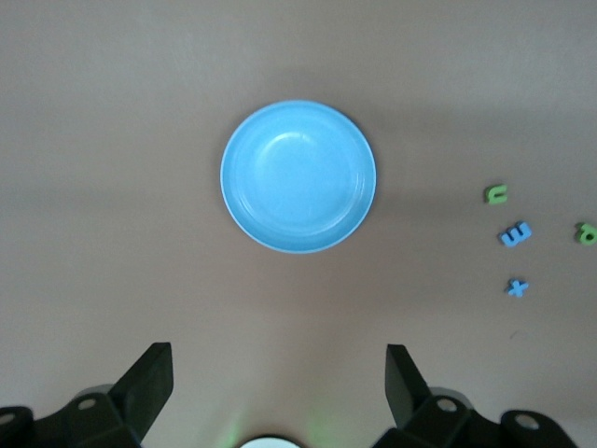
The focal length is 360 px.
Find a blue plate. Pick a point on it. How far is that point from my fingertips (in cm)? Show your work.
Where the fingertips would meet: pixel (278, 364), depth ≈ 16.4 cm
Blue plate: pixel (298, 178), depth ≈ 48.5 cm
Ahead = object depth - fingertip depth = 48.5 - 16.4 = 32.1 cm
Right of the fingertips ≈ 0.7 cm
Down from the fingertips ≈ -12.8 cm
Total distance = √(ahead² + right² + down²) = √(32.1² + 0.7² + (-12.8)²) = 34.6 cm
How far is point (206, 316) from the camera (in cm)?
57.3
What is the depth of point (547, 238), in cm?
51.0
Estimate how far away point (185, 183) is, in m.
0.495
